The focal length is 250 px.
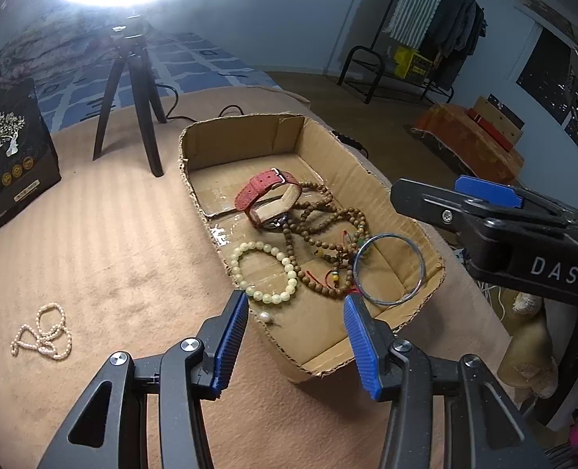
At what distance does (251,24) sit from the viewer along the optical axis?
1160mm

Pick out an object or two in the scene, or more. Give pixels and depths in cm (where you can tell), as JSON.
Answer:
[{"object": "pale bead bracelet", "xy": [263, 273]}, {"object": "red watch", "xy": [267, 190]}, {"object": "black printed bag", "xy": [3, 158]}, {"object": "cardboard box", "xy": [398, 218]}, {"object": "black tripod", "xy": [142, 104], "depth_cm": 22.0}, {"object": "pearl necklace", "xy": [44, 337]}]

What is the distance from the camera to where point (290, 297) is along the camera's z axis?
20.7 centimetres

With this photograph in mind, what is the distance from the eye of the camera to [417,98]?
220.6cm

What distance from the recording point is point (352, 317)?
0.10 meters

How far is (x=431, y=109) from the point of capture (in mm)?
1216

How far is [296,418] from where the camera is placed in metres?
0.15

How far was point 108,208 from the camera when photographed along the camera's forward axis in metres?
0.22

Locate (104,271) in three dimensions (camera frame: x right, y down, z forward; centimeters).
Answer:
(-17.0, 3.4, 18.2)

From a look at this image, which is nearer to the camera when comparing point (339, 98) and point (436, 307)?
point (436, 307)

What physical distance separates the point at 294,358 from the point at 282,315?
3.7 centimetres

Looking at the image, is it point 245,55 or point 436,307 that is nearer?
point 436,307

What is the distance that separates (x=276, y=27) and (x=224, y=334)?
1.86 meters

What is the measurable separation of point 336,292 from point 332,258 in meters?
0.04

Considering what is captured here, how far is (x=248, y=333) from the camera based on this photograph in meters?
0.19

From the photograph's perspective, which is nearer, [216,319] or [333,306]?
[216,319]

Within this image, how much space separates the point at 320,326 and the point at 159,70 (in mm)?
731

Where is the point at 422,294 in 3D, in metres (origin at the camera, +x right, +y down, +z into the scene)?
(0.110, 0.050, 0.181)
